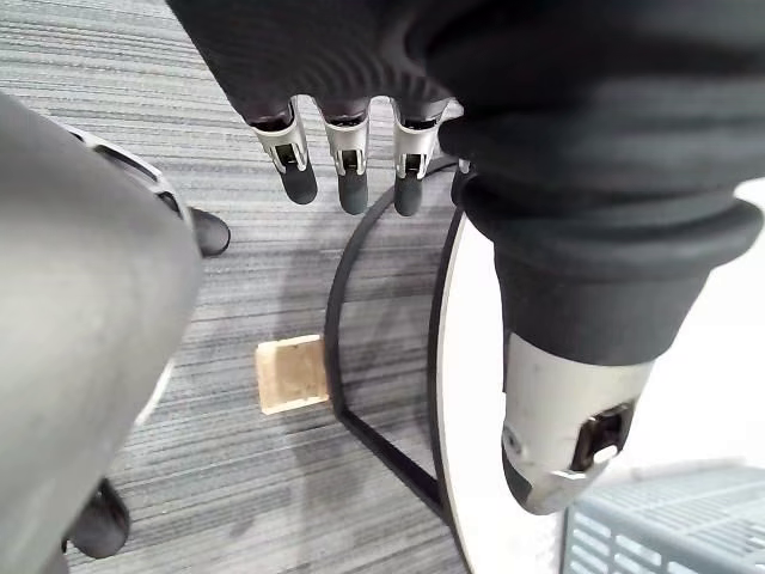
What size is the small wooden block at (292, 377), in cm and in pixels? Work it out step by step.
Physical size: about 10.7 cm
Edge pixels: (287, 339), (296, 407)
Apparent size = sqrt((296 - 287)^2 + (407 - 339)^2) = 69 px
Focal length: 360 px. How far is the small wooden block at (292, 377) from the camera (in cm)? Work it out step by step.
Distance = focal length * physical size / apparent size = 360 * 10.7 / 69 = 55.8 cm
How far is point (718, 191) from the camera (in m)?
0.052
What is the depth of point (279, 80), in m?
0.088
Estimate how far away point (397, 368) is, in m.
0.637
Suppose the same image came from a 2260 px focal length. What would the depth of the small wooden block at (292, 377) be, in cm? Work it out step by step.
Distance = focal length * physical size / apparent size = 2260 * 10.7 / 69 = 350.5 cm
